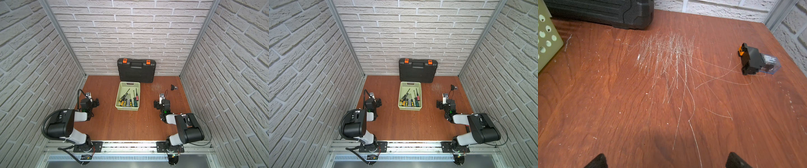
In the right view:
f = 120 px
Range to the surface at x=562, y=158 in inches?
5.0 in.

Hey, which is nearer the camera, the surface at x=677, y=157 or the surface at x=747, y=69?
The surface at x=677, y=157.

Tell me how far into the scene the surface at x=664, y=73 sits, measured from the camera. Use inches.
8.6 in.

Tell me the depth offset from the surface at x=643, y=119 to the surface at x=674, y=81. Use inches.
1.8 in.

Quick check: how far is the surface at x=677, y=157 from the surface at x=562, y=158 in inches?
5.0 in.

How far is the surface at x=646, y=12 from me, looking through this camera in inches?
10.4 in.

